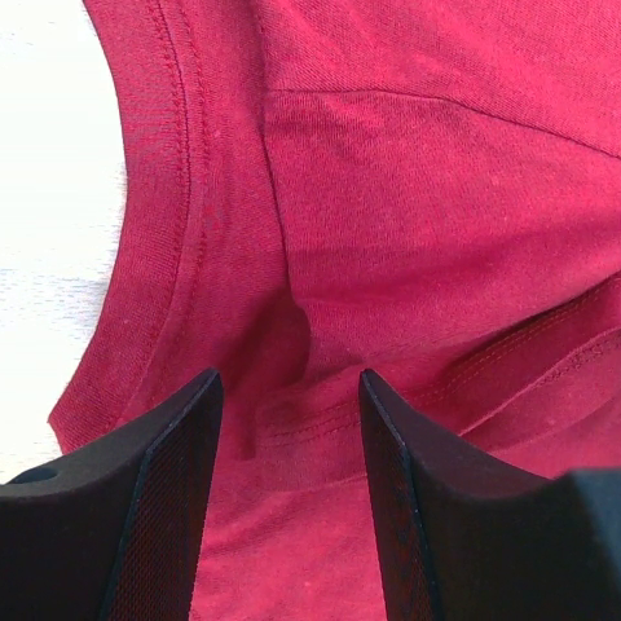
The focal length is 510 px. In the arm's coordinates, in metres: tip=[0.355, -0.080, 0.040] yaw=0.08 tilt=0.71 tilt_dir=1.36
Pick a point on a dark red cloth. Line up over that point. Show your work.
Dark red cloth: pixel (453, 197)
Spot straight below the gripper: (271, 346)
Offset right in the image ~ 0.066 m
Offset up in the image ~ 0.051 m
Image right, in the arm's axes = (cos(yaw), sin(yaw)) = (cos(0.08), sin(0.08)) = (0.997, 0.080)
Image up, in the arm's axes = (-sin(yaw), cos(yaw)) = (-0.080, 0.997)
Move = offset right * image right + offset up * image up = 0.066 * (0.997, 0.080) + 0.051 * (-0.080, 0.997) = (0.062, 0.056) m
Target = tip + move = (0.355, -0.080) + (0.062, 0.056) = (0.417, -0.024) m
Distance to move = sqrt(0.062**2 + 0.056**2) = 0.084 m
Lined up before moving (within 0.02 m)? 0.084 >= 0.02, so no
